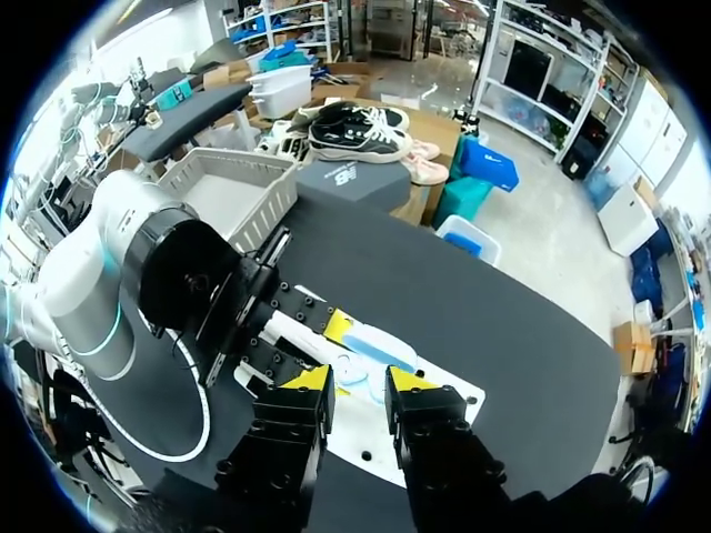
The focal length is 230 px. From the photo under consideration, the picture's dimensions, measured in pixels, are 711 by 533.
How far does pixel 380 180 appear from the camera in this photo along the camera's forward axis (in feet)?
1.95

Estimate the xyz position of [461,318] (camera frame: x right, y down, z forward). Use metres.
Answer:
(0.141, 0.055, 0.302)

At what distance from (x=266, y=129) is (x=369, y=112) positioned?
1212 mm

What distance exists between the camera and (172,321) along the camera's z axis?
0.11 m

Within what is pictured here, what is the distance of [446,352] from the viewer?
28.3 centimetres

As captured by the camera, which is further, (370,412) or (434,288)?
(434,288)

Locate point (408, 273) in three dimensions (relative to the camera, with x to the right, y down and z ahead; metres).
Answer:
(0.069, -0.007, 0.333)

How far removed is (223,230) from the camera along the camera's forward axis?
37.7 centimetres

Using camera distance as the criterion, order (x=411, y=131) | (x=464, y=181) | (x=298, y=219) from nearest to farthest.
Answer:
(x=298, y=219) → (x=411, y=131) → (x=464, y=181)

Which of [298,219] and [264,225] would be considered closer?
[264,225]

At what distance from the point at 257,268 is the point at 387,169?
570 millimetres

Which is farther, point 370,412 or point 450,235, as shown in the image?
point 450,235

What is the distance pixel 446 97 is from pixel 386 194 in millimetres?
2923

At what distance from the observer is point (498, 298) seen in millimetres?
314

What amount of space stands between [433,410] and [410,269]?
10.87 inches

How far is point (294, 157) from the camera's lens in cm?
70.3

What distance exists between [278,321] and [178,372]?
201 mm

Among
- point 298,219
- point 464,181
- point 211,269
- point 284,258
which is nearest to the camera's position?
point 211,269

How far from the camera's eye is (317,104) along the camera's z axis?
128.8cm

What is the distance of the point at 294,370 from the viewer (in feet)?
0.45

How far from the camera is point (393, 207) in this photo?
0.68m

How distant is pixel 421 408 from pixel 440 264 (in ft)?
0.96

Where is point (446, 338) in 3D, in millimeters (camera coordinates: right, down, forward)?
(114, 79, 291)
